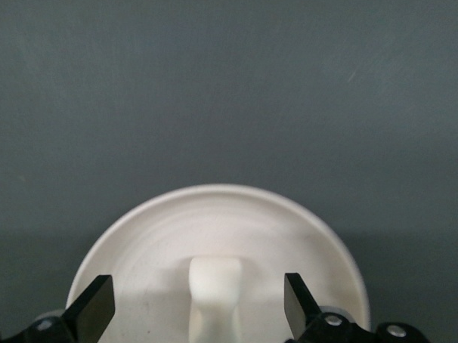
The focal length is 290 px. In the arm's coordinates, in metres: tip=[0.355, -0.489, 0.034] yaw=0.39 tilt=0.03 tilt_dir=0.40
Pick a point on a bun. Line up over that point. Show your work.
Bun: pixel (215, 310)
Going straight down, the gripper lands at: (201, 267)
Gap right in the image ≈ 0.009 m
Gap up in the image ≈ -0.028 m
Image right, in the arm's axes = (cos(yaw), sin(yaw)) = (cos(0.39), sin(0.39)) = (0.925, 0.380)
Image up, in the arm's axes = (-sin(yaw), cos(yaw)) = (-0.380, 0.925)
Move = gap right · image right + gap up · image up = 0.009 · (0.925, 0.380) + (-0.028) · (-0.380, 0.925) = (0.019, -0.022) m
Goal = tip + move = (0.355, -0.489) + (0.019, -0.022) = (0.374, -0.511) m
Distance to move = √(0.019² + (-0.022)²) = 0.029 m
Already lined up (within 0.02 m)? 0.029 ≥ 0.02, so no
